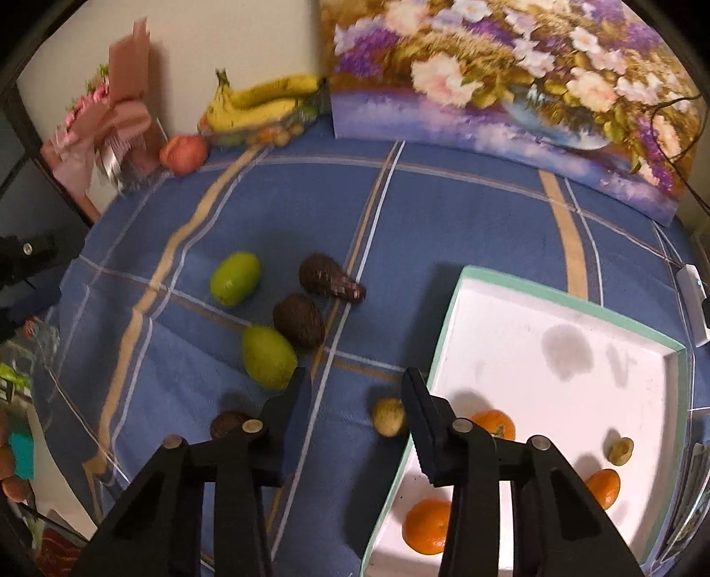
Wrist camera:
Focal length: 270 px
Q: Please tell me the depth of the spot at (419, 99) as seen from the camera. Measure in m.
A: 0.263 m
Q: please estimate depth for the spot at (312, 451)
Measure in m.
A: 0.169 m
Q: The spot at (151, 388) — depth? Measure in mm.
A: 203 mm
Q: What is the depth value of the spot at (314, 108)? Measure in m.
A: 0.345 m
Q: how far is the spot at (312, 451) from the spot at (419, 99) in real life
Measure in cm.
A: 38.9 cm
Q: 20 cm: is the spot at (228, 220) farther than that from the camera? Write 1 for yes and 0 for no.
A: 1
